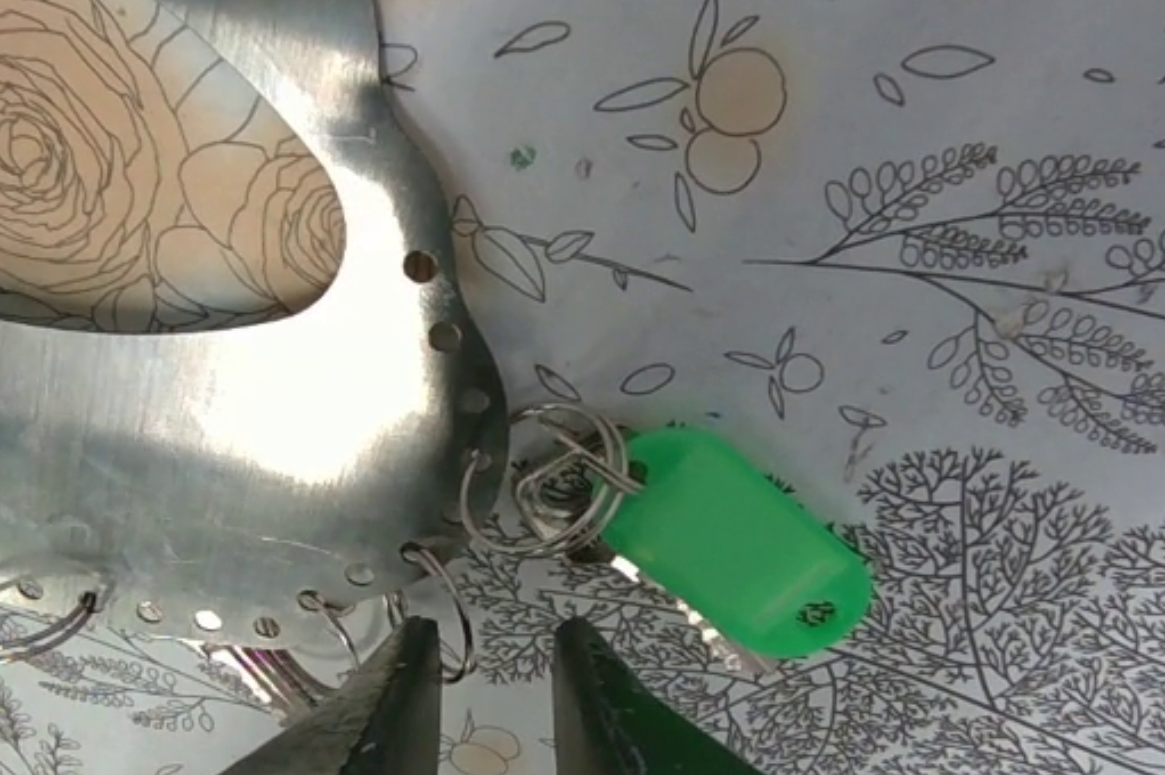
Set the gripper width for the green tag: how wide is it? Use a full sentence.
The physical width of the green tag comes out to 2.1 cm.
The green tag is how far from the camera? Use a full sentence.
Measured from the camera, the green tag is 13.9 cm away.
